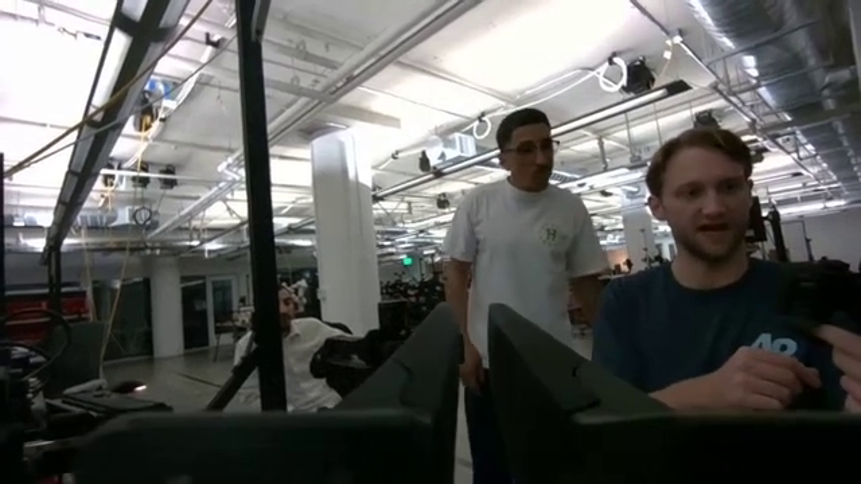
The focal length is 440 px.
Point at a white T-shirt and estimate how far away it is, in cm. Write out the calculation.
Position in the image: (521, 233)
Edges: (472, 281), (598, 242)
Span in pixels = sqrt((598 - 472)^2 + (281 - 242)^2) = 132 px
Physical span: about 35.4 cm
Distance from the camera = focal length * physical span / span in pixels = 440 * 35.4 / 132 = 118.0 cm
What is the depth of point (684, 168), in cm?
66.9
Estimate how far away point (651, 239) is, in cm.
442.4
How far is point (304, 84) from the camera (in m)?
3.210
